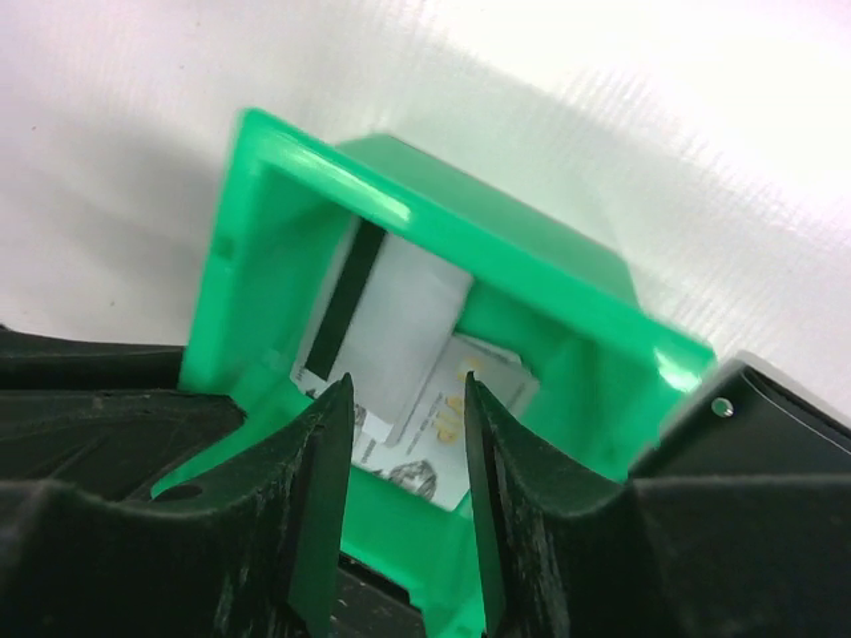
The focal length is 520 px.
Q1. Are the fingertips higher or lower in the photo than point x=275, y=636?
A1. higher

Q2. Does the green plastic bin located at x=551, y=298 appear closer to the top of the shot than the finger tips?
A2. yes

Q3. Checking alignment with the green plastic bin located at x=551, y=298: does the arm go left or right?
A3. right

